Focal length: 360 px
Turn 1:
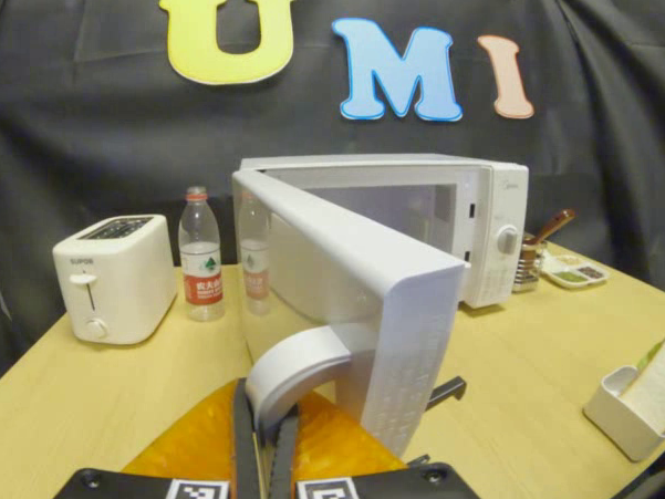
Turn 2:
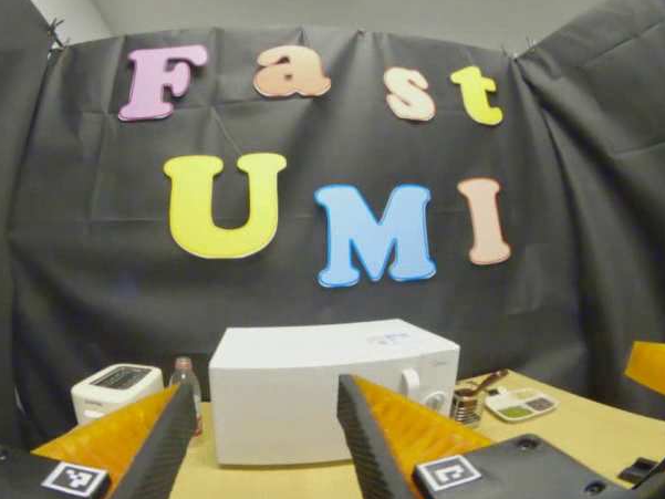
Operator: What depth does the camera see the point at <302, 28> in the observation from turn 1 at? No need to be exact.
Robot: About 71 centimetres.
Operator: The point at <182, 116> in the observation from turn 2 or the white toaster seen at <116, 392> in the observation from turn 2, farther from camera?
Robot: The point at <182, 116> in the observation from turn 2 is the more distant one.
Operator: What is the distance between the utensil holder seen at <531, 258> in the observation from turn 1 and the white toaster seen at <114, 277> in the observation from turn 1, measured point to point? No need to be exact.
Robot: It's about 72 centimetres.
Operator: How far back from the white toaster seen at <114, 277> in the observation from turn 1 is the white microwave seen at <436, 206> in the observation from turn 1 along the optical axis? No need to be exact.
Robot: About 16 centimetres further away.
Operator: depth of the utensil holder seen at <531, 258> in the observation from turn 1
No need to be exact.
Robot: About 62 centimetres.
